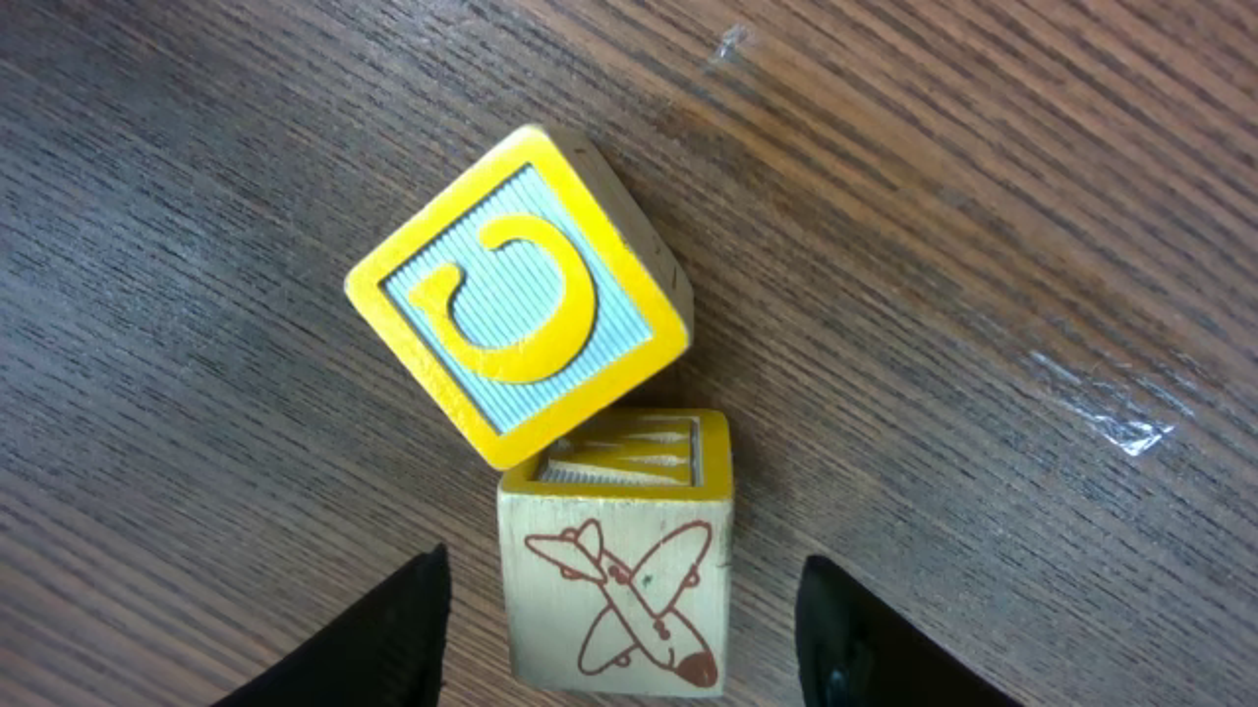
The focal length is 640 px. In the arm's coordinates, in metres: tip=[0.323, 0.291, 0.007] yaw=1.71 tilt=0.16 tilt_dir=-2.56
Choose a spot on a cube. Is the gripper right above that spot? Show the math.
Cube: at (618, 503)
Going straight down, the gripper lands at: (621, 585)
Offset right in the picture ≈ 0.000 m
Offset up in the picture ≈ 0.020 m
Picture right, in the arm's axes = (cos(yaw), sin(yaw)) = (cos(1.71), sin(1.71)) = (-0.139, 0.990)
Picture up, in the arm's axes = (-sin(yaw), cos(yaw)) = (-0.990, -0.139)
Move = offset right × picture right + offset up × picture up = 0.000 × (-0.139, 0.990) + 0.020 × (-0.990, -0.139) = (-0.020, -0.003) m
Goal = tip + move = (0.323, 0.291) + (-0.020, -0.003) = (0.303, 0.288) m
Length of the move = √((-0.020)² + (-0.003)²) = 0.02022 m
Lined up (within 0.02 m)? 0.02022 ≥ 0.02, so no
